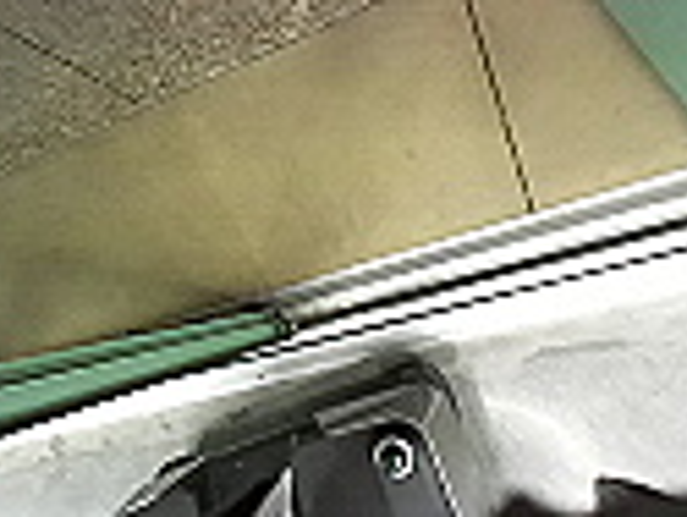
(1) which of the spot at (96, 288) and the spot at (283, 52) does the camera see from farther away
Answer in JSON.
Solution: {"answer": "spot at (96, 288)"}
(2) I'd like the distance from the camera to the spot at (376, 30). (Unit: millimeters) Roughly is fine. Answer in JSON.
Solution: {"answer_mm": 1031}
(3) Along the viewing direction, how far away is the spot at (195, 244) (millimeters)? Roughly is fine. Answer in JSON.
Solution: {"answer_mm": 1177}
(4) Looking at this photo, what's the depth of the spot at (348, 123) (millimeters)? Roughly is fine. Answer in JSON.
Solution: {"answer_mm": 1045}
(5) What's the length of the vector from the spot at (294, 96) to the spot at (96, 288) (millimeters)? Roughly is fine. Answer in JSON.
Solution: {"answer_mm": 690}
(6) Compute the depth of the spot at (294, 96) in camera coordinates. (Unit: millimeters) Roughly is fine. Answer in JSON.
Solution: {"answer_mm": 1092}
